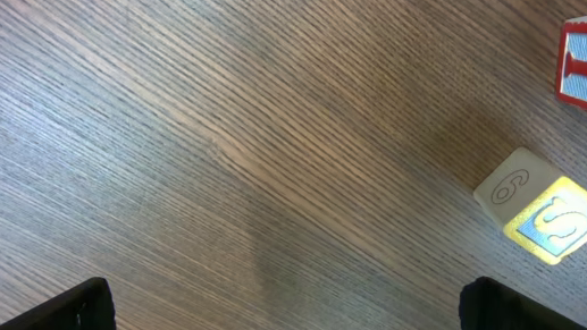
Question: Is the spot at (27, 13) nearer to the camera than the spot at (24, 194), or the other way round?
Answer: The spot at (27, 13).

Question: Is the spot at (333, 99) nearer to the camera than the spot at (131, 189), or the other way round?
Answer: The spot at (333, 99).

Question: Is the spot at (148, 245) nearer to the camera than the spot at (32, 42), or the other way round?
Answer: The spot at (32, 42).

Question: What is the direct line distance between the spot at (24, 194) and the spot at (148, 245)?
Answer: Approx. 6.7 cm.

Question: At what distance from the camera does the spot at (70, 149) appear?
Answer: Approx. 17.3 cm.

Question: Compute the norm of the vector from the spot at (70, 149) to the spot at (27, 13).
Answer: Approx. 6.0 cm.

